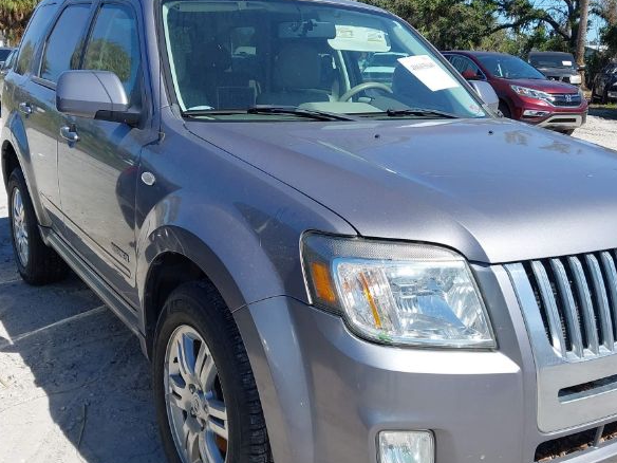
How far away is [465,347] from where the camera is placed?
196cm

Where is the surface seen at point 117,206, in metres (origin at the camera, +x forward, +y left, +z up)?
(3.18, 0.80, 0.10)

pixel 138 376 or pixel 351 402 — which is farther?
pixel 138 376

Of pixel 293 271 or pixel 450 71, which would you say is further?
pixel 450 71

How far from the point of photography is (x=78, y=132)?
363 centimetres

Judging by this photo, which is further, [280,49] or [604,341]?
[280,49]

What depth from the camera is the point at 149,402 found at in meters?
3.52

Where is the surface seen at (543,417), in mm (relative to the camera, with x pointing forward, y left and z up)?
(1990, -628, -496)

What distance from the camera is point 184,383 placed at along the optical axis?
2637 millimetres

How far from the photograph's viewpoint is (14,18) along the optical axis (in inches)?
2430

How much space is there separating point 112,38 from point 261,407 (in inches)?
85.4

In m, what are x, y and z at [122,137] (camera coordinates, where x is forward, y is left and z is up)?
(3.14, 0.78, 0.39)

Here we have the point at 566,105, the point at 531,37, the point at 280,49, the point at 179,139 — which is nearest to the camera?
the point at 179,139

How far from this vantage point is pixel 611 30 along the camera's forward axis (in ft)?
115

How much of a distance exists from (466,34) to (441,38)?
4.57 ft

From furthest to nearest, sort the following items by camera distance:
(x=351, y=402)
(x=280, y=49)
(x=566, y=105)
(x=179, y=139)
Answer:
(x=566, y=105)
(x=280, y=49)
(x=179, y=139)
(x=351, y=402)

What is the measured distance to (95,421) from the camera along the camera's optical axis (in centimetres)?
336

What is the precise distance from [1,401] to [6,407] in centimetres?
8

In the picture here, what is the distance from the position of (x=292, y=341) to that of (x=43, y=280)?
3.51 m

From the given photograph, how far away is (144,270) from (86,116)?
0.73 m

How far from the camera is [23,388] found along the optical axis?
368 centimetres

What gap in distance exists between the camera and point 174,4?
11.0 feet

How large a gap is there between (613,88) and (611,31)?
12954 millimetres
